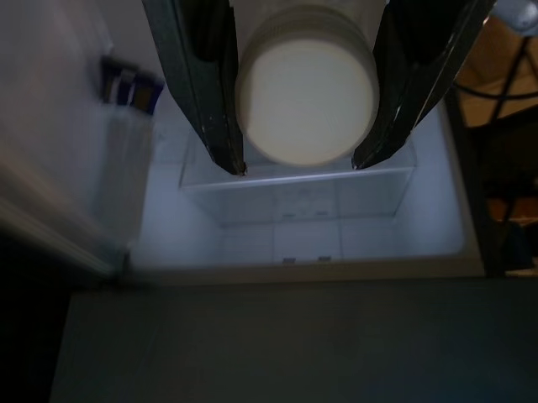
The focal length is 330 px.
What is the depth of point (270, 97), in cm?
7.9
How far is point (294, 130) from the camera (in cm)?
8.4
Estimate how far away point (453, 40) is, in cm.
6.4
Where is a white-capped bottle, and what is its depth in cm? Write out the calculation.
Location: (307, 86)
Edge pixels: (235, 85), (377, 85)
Size in the image = 377 - 235 = 142 px
Real size ≈ 3.3 cm
Depth = focal length · real size / size in the image = 330 · 3.3 / 142 = 7.7 cm
